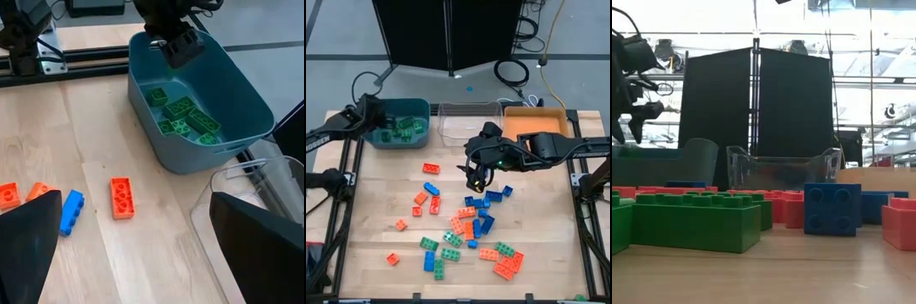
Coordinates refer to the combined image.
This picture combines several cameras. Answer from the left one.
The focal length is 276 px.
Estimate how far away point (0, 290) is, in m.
0.060
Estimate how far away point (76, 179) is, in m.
0.466
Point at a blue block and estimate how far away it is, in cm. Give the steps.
Pixel: (70, 210)
Endpoints: (60, 235), (79, 191)
Span in pixels = √((79 − 60)² + (235 − 191)²) = 48 px
Physical span ≈ 7.0 cm
Distance from the camera = focal length × physical span ÷ span in pixels = 276 × 7.0 ÷ 48 = 40.2 cm
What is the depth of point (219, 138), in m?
0.554
